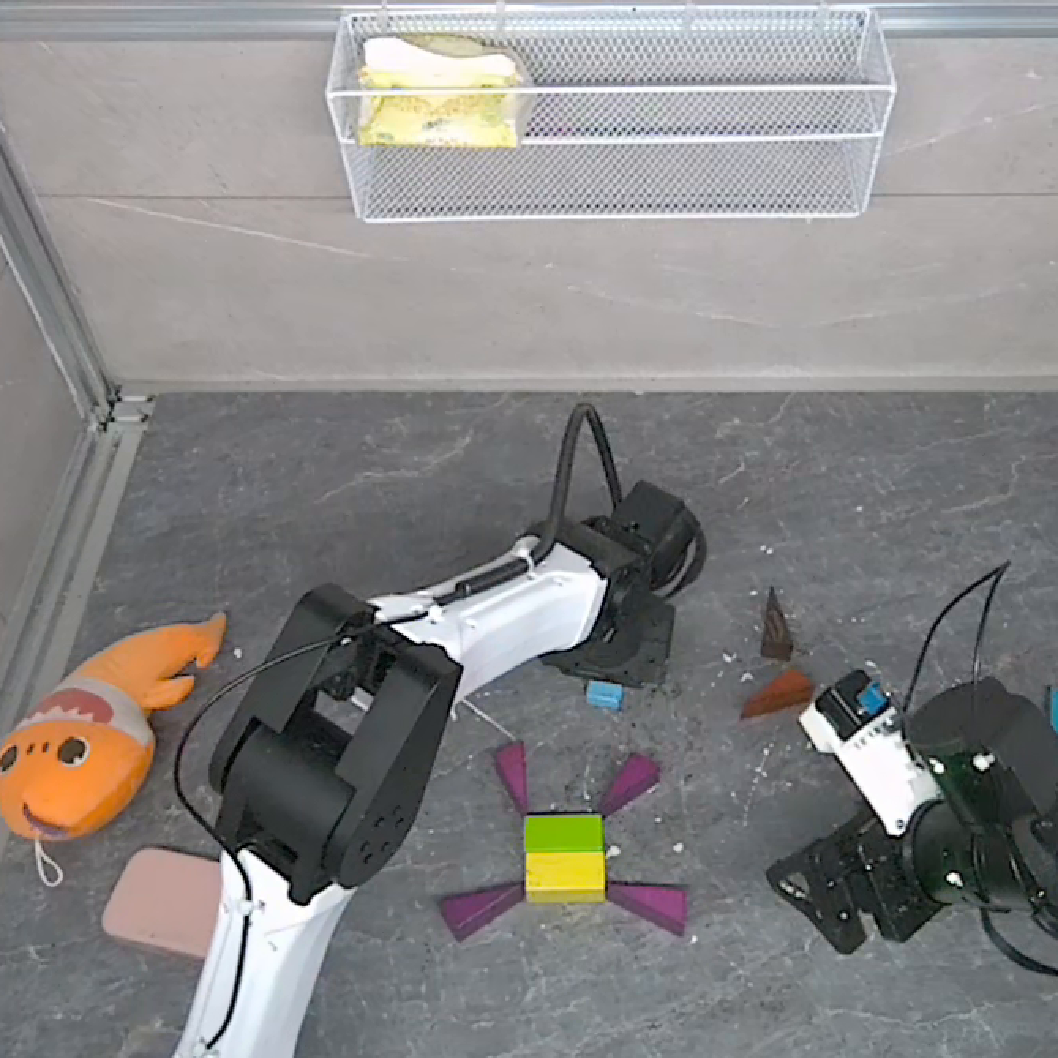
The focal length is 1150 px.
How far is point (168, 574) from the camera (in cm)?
108.4
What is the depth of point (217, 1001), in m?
0.612
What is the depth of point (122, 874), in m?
0.875
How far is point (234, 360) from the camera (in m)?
1.246
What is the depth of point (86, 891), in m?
0.891
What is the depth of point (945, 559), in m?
1.093
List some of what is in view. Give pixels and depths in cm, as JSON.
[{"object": "purple wedge", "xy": [468, 911], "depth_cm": 85.8}, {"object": "purple wedge", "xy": [668, 905], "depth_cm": 86.5}, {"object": "dark brown wedge upright", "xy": [777, 641], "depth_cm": 100.4}]
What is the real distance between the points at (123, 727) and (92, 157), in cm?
52.7
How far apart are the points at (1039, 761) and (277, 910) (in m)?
0.394
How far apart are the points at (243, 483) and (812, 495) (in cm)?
56.8
